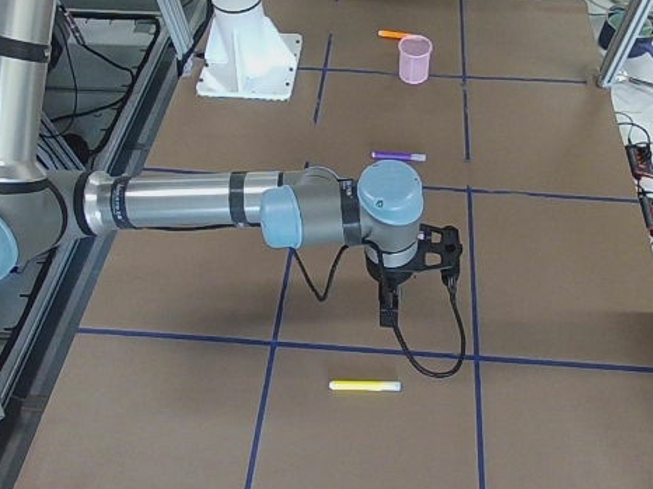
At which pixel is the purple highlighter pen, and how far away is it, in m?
(415, 156), 1.294 m
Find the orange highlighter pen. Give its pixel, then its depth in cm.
(381, 32), 157.2 cm
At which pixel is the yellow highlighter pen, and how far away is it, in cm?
(376, 386), 97.1 cm
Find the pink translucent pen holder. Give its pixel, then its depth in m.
(414, 56), 1.395 m
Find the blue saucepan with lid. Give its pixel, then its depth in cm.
(643, 45), 161.4 cm
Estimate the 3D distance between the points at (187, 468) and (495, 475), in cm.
53.4
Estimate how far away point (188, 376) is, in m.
0.987
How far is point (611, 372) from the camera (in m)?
0.994
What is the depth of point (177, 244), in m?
1.153
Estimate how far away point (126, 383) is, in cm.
98.2
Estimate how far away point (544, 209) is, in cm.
121.4
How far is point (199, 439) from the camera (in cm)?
92.5
